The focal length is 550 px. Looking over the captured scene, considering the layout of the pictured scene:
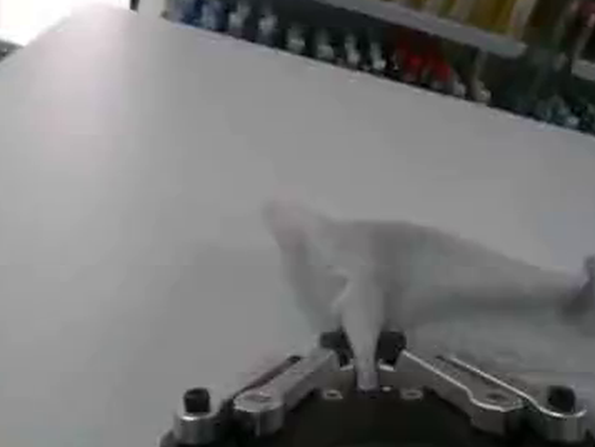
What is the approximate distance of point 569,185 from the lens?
511mm

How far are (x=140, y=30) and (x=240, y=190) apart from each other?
0.894 ft

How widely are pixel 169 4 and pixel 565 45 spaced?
0.947m

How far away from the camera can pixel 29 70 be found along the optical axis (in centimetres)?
42.0

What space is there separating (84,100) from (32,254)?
0.559ft

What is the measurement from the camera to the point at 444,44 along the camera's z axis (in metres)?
1.497

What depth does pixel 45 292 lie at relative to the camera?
25.7 cm

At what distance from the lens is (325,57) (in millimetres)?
1340

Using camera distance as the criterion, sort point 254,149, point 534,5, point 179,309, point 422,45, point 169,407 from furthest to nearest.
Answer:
point 422,45, point 534,5, point 254,149, point 179,309, point 169,407

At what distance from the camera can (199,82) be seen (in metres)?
0.483

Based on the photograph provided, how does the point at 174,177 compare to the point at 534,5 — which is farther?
the point at 534,5

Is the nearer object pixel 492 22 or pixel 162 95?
pixel 162 95

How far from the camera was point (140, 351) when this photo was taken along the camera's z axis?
9.62 inches

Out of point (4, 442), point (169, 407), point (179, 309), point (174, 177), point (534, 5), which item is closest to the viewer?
point (4, 442)

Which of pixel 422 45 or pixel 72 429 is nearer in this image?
pixel 72 429

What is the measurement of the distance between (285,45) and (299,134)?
3.218 feet

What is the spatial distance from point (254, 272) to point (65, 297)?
94mm

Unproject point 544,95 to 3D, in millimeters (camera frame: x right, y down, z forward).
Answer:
(600, -310, 1291)

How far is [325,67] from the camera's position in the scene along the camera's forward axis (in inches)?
23.28

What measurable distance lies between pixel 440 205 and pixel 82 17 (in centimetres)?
38.4

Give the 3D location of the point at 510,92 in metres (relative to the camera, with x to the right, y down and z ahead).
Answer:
(0.553, -0.339, 1.381)

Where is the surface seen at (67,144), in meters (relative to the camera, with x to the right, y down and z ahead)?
(-0.146, -0.051, 0.357)

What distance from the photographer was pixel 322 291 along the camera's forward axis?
0.970ft
